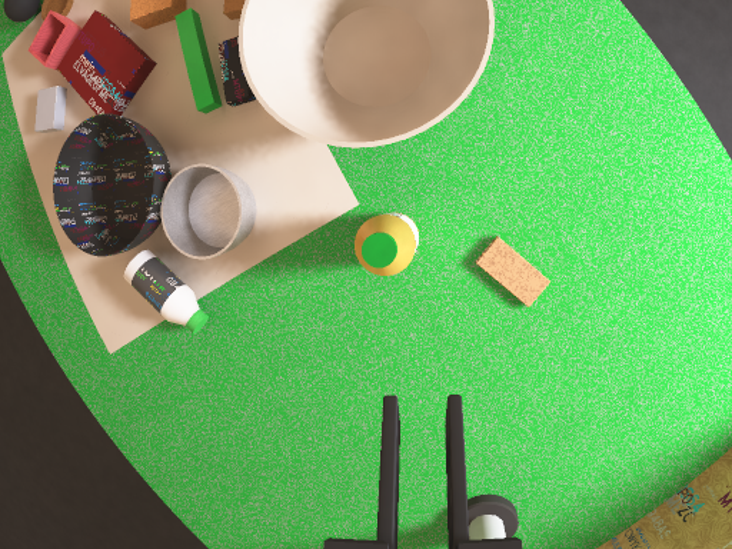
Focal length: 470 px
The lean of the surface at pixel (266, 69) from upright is 22°.
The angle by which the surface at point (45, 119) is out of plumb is 90°.
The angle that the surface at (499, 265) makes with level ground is 0°.
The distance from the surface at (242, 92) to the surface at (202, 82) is 0.059 m.
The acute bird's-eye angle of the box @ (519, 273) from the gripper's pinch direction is 40°.
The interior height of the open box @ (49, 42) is 0.042 m.
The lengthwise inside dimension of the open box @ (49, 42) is 0.063 m.
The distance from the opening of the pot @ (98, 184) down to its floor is 0.065 m.
